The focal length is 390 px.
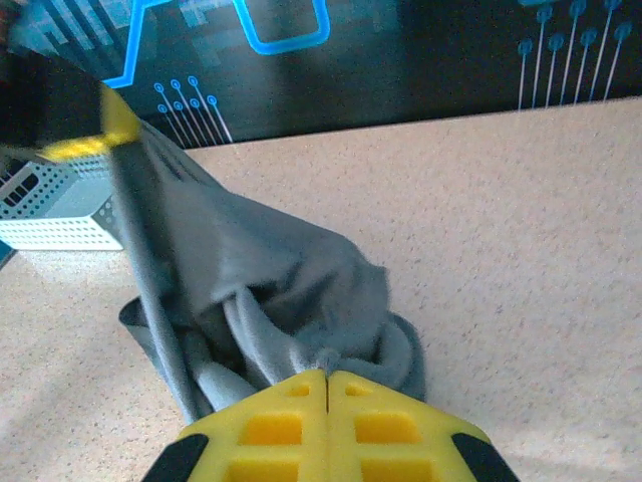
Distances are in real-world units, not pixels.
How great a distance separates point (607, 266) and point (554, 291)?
0.059 meters

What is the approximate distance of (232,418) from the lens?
0.225ft

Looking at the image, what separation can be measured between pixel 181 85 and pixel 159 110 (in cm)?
8.1

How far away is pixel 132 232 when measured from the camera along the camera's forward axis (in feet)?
0.829

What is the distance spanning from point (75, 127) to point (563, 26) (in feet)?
1.859

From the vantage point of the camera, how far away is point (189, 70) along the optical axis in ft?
2.165

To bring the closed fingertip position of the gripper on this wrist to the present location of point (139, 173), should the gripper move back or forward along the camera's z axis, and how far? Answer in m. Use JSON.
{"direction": "forward", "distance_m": 0.179}

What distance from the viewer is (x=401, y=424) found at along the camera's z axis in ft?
0.232

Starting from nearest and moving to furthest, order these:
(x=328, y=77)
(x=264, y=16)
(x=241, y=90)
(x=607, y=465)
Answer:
1. (x=607, y=465)
2. (x=264, y=16)
3. (x=328, y=77)
4. (x=241, y=90)

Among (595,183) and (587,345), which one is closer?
(587,345)

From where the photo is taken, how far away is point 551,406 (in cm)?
31.5

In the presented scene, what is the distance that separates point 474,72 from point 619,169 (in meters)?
0.231

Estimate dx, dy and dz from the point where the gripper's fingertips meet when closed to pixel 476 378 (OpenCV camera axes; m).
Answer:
(0.135, 0.083, 0.253)

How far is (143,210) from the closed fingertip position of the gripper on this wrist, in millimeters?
218

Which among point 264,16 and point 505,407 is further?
point 264,16

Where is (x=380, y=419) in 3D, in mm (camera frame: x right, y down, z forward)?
(11, 32, 71)

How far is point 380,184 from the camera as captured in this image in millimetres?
551

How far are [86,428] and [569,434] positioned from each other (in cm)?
46.3

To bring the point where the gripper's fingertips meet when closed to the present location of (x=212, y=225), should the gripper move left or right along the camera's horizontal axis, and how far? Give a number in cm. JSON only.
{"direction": "left", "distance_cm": 7.4}

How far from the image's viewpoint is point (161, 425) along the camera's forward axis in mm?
397

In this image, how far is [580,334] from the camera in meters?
0.346

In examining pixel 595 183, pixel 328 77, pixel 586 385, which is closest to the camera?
pixel 586 385

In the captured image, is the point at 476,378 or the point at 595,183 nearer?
the point at 476,378

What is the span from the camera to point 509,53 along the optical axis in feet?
1.752

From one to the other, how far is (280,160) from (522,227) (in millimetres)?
388

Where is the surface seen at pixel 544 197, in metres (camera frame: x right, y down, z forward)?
(0.260, -0.056, 0.457)

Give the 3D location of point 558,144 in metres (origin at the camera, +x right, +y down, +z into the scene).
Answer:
(0.308, -0.132, 0.508)
